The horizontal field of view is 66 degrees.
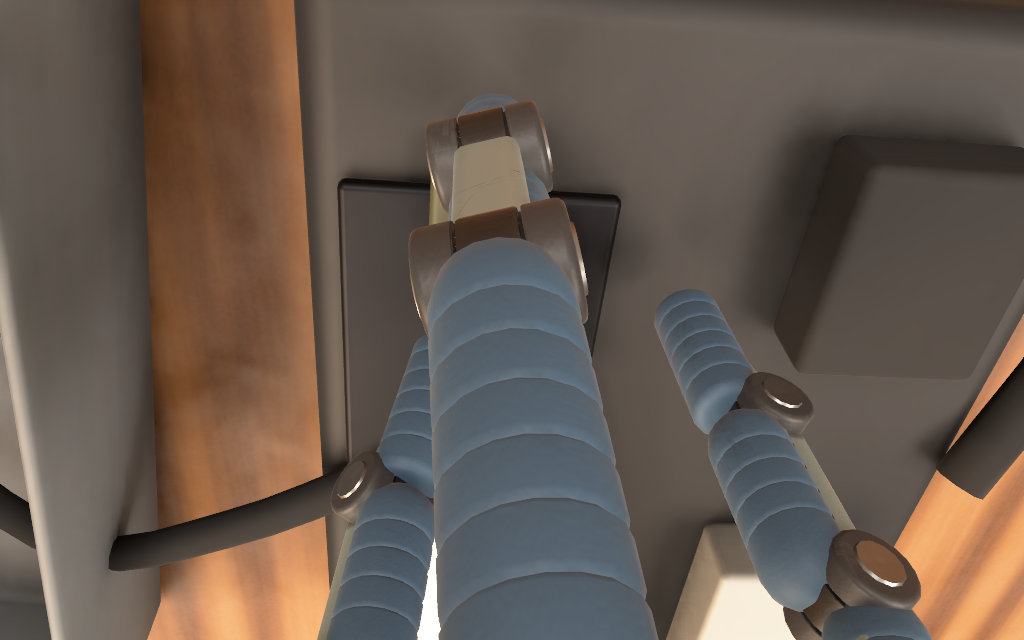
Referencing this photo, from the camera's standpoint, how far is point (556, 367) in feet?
0.22

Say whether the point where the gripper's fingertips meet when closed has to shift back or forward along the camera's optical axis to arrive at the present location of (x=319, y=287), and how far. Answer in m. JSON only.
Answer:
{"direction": "forward", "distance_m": 0.038}

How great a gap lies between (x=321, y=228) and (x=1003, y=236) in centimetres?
16.6

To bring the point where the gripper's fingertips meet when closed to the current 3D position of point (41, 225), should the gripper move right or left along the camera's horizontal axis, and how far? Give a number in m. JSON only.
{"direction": "left", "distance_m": 0.109}

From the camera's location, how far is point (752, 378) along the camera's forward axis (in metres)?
0.16

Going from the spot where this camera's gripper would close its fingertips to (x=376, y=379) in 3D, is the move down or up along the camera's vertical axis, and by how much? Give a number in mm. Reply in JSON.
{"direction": "down", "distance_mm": 20}

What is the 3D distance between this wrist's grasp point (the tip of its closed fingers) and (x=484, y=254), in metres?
0.10

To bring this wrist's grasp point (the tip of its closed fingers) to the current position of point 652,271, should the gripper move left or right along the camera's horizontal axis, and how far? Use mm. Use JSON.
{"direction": "right", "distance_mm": 33}

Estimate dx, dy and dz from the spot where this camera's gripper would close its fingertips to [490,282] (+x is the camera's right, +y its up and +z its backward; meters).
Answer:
(-0.007, 0.000, 0.100)

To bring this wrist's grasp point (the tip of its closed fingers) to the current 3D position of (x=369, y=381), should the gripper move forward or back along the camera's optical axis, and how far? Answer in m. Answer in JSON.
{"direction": "forward", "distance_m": 0.047}

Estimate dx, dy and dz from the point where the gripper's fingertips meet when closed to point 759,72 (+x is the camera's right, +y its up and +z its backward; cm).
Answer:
(5.3, 5.4, -0.8)

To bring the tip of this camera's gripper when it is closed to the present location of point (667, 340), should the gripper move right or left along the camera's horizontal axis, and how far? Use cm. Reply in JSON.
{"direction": "right", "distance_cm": 3.2}

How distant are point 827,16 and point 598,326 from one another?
0.10 meters

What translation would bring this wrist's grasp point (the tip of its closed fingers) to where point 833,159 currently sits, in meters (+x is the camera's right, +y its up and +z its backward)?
(0.074, 0.036, -0.017)

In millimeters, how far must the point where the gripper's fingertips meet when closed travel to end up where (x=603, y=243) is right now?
36

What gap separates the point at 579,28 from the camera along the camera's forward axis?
176 mm

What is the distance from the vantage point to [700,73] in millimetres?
183

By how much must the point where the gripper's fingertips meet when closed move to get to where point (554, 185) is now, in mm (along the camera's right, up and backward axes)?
(6, 30, -21)

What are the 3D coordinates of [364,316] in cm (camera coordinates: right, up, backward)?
(-3.9, 0.1, -21.1)

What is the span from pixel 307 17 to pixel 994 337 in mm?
209
